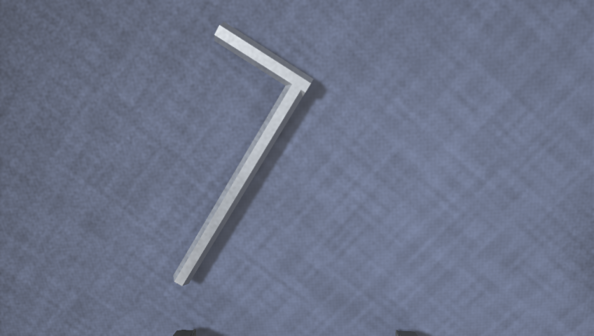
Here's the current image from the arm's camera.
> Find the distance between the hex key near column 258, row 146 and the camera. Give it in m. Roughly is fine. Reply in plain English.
The estimated depth of the hex key near column 258, row 146 from the camera is 0.11 metres.
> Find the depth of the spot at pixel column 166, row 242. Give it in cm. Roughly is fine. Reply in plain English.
The spot at pixel column 166, row 242 lies at roughly 12 centimetres from the camera.
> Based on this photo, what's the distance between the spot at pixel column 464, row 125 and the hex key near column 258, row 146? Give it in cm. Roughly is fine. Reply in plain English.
The distance from the spot at pixel column 464, row 125 to the hex key near column 258, row 146 is 7 centimetres.
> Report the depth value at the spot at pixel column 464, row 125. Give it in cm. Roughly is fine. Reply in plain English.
In camera coordinates, the spot at pixel column 464, row 125 has a depth of 11 centimetres.
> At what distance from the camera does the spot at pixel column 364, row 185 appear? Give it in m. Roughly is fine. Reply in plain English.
Looking through the camera, the spot at pixel column 364, row 185 is about 0.12 metres away.
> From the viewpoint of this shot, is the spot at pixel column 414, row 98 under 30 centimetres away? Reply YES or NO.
YES
